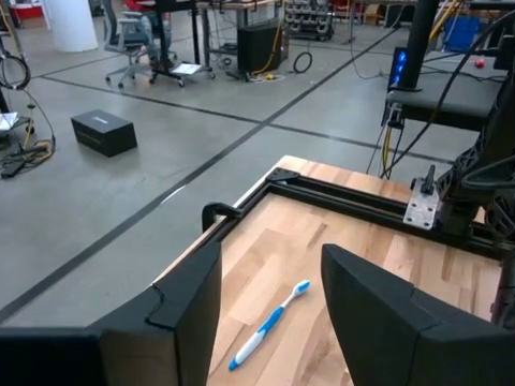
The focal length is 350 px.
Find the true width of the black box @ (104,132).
About 1.1 ft.
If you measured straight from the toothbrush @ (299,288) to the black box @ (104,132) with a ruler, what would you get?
My estimate is 8.2 ft.
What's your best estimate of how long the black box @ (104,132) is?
Maybe 2.0 ft.
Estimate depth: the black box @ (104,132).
That's 8.8 ft.
